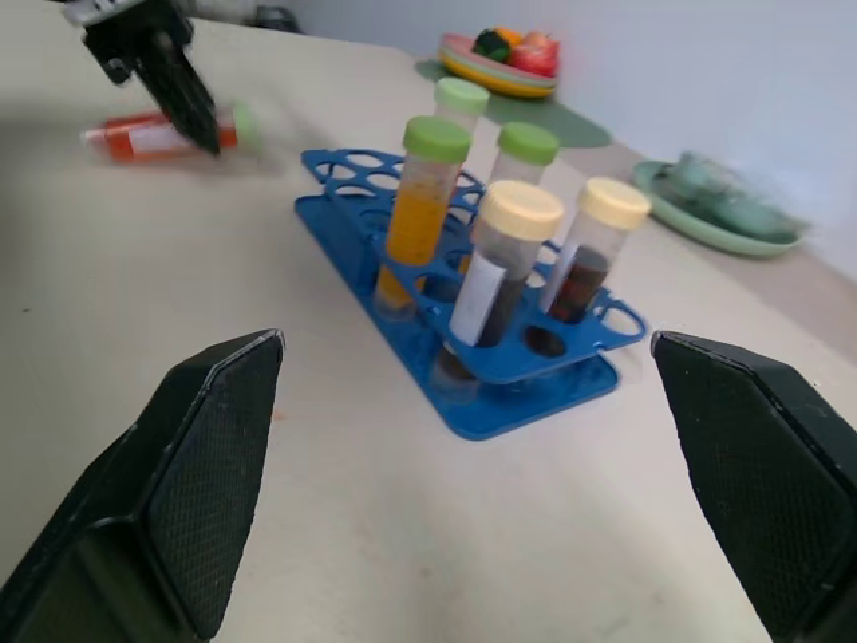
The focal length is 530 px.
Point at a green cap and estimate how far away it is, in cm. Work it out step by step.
Pixel: (435, 139)
Endpoints: (406, 128), (468, 149)
Size in the image = sqrt((468 - 406)^2 + (149 - 128)^2) = 65 px
Physical size ≈ 3.3 cm
Depth = focal length * physical size / size in the image = 530 * 3.3 / 65 = 26.9 cm
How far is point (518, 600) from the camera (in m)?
0.207
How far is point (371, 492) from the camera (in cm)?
22.9
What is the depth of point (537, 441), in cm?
27.8
